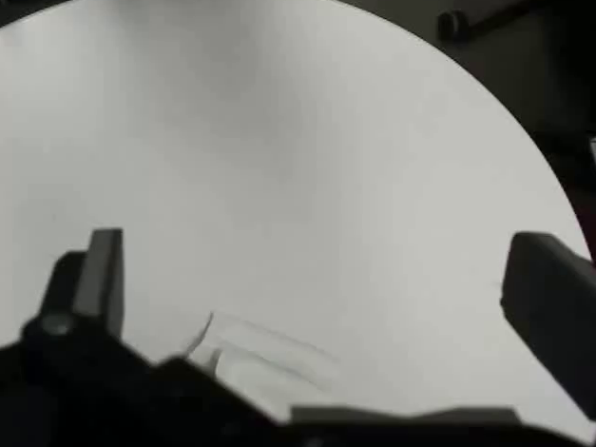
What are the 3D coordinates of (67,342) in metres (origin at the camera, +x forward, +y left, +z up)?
(0.110, 0.037, -0.019)

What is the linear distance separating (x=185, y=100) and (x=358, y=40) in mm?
185

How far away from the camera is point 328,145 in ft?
2.347

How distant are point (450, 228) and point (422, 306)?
0.087m

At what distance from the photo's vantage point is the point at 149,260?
26.66 inches

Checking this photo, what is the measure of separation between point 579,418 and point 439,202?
11.80 inches

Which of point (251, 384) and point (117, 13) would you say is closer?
point (117, 13)

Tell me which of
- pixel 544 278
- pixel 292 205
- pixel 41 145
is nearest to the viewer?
pixel 544 278

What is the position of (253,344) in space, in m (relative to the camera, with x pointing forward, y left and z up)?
(0.724, 0.047, -0.123)

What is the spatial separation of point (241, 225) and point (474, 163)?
25.4 cm

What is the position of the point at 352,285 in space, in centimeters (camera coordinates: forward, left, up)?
(74.6, -5.3, -6.4)

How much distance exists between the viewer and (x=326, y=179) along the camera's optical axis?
72.0 cm

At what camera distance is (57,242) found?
2.133 feet

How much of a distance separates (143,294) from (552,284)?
0.570 metres

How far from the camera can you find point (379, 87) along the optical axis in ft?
2.368

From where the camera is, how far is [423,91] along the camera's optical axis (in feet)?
2.414

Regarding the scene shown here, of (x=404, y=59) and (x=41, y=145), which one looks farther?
(x=404, y=59)

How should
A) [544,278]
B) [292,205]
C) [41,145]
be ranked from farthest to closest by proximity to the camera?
[292,205] > [41,145] > [544,278]

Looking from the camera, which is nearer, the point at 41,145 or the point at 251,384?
the point at 41,145

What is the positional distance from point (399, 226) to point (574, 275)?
0.606 m

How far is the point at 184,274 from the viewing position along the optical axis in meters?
0.690

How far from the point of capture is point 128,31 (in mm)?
637

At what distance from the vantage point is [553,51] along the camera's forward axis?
192.5 centimetres
